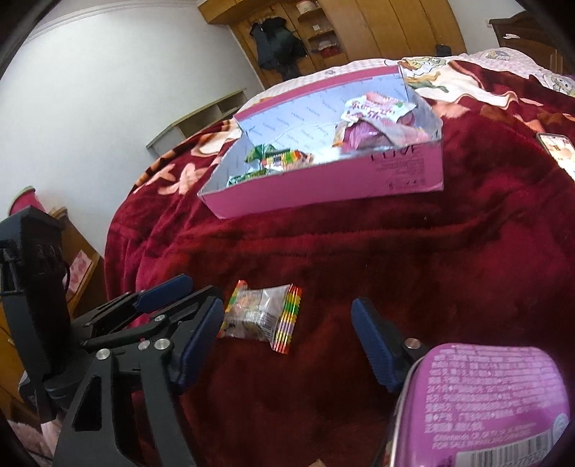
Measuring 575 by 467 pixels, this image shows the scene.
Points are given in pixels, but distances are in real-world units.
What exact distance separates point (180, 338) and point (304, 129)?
0.335 meters

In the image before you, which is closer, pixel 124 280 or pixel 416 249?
pixel 416 249

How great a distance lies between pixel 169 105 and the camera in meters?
1.503

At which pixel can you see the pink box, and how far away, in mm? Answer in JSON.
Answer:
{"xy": [323, 194], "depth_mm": 205}

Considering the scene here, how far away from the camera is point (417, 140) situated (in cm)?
14.5

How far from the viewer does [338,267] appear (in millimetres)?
156

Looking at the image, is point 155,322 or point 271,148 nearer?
point 155,322

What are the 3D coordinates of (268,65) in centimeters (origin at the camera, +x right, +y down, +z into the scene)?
(-30.0, -262.9, 252.1)

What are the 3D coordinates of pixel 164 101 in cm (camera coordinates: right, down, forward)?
(-111.0, -125.9, 145.3)

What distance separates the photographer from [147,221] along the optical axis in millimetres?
377

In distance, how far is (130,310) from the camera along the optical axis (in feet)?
0.477

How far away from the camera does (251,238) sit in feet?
0.698

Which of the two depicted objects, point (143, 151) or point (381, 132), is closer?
point (381, 132)

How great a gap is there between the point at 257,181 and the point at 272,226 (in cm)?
4.7

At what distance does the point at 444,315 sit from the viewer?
0.334ft

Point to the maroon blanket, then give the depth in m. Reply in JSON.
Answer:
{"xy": [395, 258], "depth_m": 0.140}

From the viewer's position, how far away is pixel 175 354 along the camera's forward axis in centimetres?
6.7

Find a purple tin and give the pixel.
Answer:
(485,406)

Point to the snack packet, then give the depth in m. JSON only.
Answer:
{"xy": [259, 316], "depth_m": 0.132}

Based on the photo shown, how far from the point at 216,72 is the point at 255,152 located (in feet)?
8.906

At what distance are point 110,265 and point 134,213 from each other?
0.395 feet
